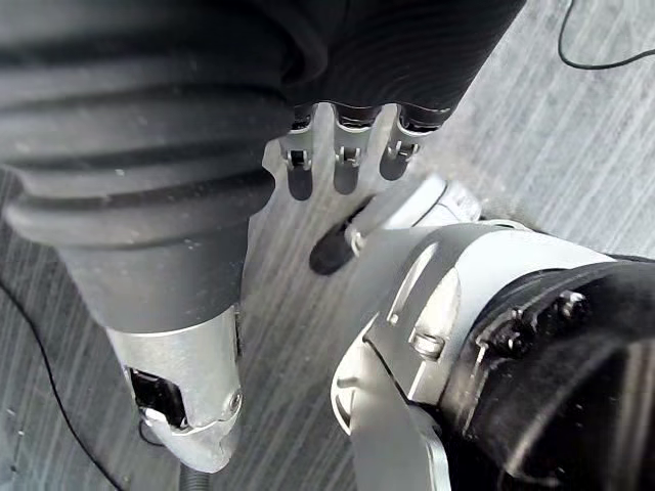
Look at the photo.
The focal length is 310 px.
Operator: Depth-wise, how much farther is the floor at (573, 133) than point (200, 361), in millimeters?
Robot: 479
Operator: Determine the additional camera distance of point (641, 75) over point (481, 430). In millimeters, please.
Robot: 443
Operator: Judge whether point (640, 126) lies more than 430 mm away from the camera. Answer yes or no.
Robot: yes
